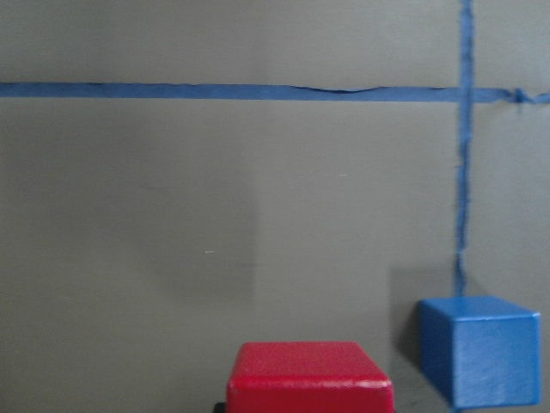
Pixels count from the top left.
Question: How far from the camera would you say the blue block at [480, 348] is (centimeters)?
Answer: That's 21.2 centimetres.

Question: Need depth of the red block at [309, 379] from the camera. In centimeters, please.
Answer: It's 13.0 centimetres away.

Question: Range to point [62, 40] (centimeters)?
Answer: Roughly 26.0 centimetres from the viewpoint.

